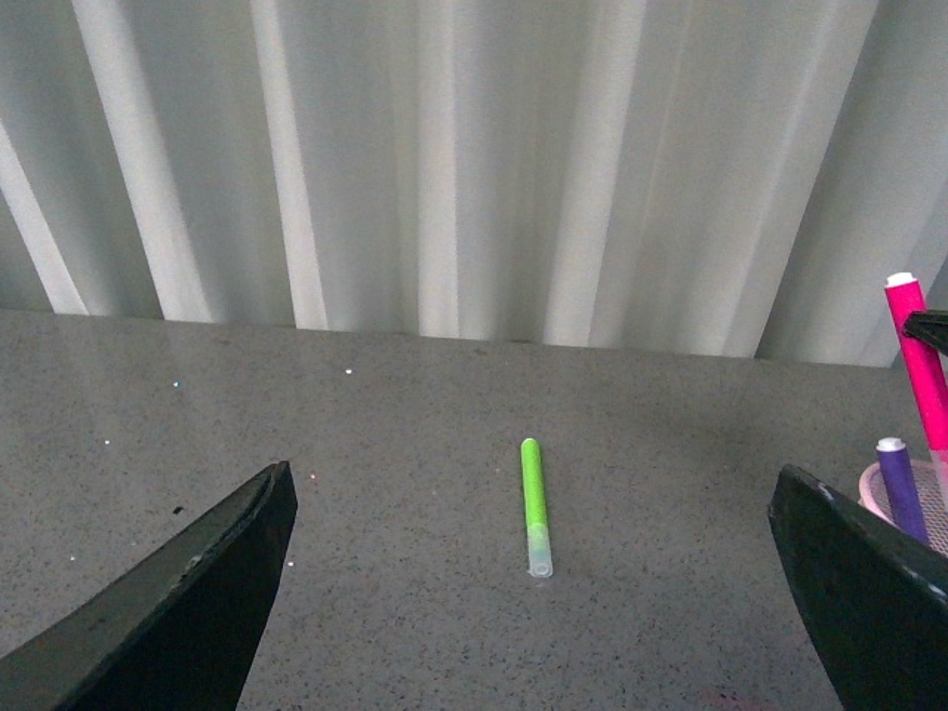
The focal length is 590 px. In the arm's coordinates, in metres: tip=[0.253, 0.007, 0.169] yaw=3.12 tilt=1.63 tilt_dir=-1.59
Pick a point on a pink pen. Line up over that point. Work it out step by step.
Pink pen: at (904, 292)
Spot straight below the gripper: below the image
Offset right in the image: about 0.225 m
Offset up in the image: about 0.219 m
Image right, in the arm's axes = (cos(yaw), sin(yaw)) = (cos(3.12), sin(3.12)) = (-1.000, 0.022)
Image up, in the arm's axes = (-sin(yaw), cos(yaw)) = (-0.022, -1.000)
Move = offset right * image right + offset up * image up = 0.225 * (-1.000, 0.022) + 0.219 * (-0.022, -1.000) = (-0.230, -0.214) m
New position = tip + move = (0.253, 0.007) + (-0.230, -0.214) = (0.023, -0.207) m
Length of the move = sqrt((-0.230)^2 + (-0.214)^2) = 0.314 m
Lined up before the move (within 0.02 m)? 0.314 >= 0.02, so no
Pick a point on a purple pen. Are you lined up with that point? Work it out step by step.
Purple pen: at (893, 455)
Spot straight below the gripper: below the image
Offset right in the image: about 0.252 m
Offset up in the image: about 0.214 m
Image right, in the arm's axes = (cos(yaw), sin(yaw)) = (cos(3.12), sin(3.12)) = (-1.000, 0.022)
Image up, in the arm's axes = (-sin(yaw), cos(yaw)) = (-0.022, -1.000)
Move = offset right * image right + offset up * image up = 0.252 * (-1.000, 0.022) + 0.214 * (-0.022, -1.000) = (-0.257, -0.208) m
New position = tip + move = (0.253, 0.007) + (-0.257, -0.208) = (-0.004, -0.201) m
Length of the move = sqrt((-0.257)^2 + (-0.208)^2) = 0.331 m
Lined up (within 0.02 m)? 0.331 >= 0.02, so no
